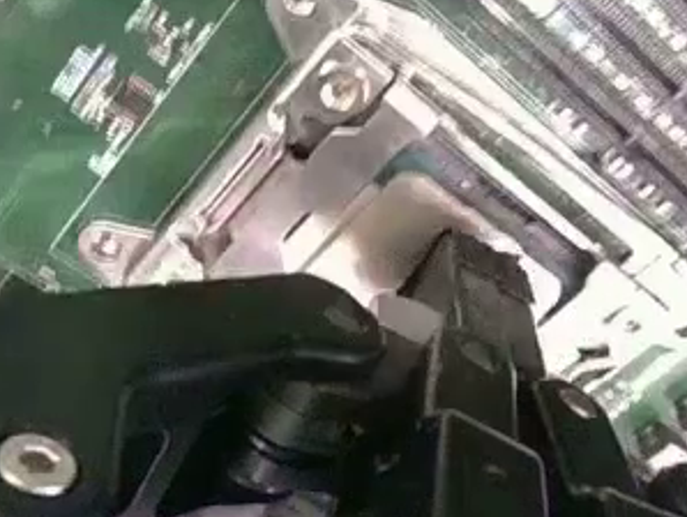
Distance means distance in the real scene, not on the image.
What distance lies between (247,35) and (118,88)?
2.3cm

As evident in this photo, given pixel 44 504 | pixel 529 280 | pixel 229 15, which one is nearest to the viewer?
pixel 44 504

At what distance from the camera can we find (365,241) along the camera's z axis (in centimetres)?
16.7

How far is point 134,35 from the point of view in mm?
148

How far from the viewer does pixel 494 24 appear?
144 millimetres

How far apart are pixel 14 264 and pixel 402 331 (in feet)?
0.265

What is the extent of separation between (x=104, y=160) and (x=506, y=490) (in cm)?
9.8

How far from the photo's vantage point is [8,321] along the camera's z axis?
8.8 centimetres

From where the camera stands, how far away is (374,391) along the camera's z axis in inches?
4.50

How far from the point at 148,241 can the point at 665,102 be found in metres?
0.092

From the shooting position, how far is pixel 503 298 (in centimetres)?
15.2

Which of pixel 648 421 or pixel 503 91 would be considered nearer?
pixel 503 91

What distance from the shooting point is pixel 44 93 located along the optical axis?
0.508 feet

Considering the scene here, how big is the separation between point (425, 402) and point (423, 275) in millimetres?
56

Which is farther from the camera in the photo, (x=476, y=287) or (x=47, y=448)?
(x=476, y=287)

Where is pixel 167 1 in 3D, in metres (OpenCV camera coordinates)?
(-0.027, -0.039, 0.145)

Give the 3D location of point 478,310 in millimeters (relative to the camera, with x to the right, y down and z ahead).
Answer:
(22, 8, 145)

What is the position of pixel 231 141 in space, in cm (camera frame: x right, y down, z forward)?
(-1.9, -1.9, 15.7)

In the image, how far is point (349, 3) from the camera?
143mm

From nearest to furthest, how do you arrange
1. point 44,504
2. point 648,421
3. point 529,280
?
point 44,504, point 529,280, point 648,421

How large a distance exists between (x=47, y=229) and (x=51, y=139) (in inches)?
0.70

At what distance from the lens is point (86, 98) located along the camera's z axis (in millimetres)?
155

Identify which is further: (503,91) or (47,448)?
(503,91)
